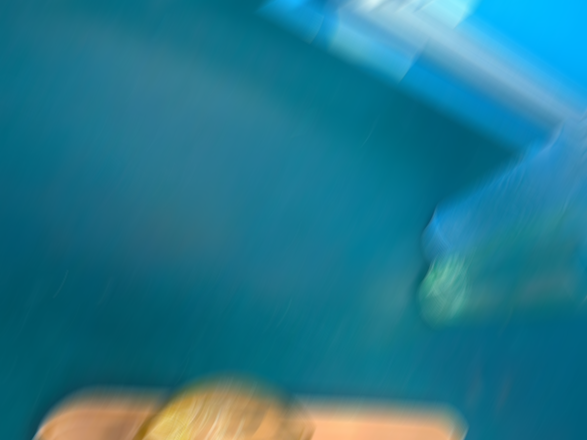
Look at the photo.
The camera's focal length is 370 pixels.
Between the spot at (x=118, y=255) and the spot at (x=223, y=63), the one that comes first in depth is the spot at (x=118, y=255).
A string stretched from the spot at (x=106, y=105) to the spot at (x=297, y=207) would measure 18.7 centimetres.
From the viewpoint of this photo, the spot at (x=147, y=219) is 28.2 centimetres away.
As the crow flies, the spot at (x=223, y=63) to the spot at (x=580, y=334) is 60.2 centimetres.
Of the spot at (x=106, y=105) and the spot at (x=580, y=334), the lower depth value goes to the spot at (x=106, y=105).
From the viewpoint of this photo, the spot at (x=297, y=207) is 37.4 centimetres away.
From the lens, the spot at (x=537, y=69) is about 56.9 centimetres away.
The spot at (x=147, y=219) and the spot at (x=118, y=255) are 3.7 centimetres apart.
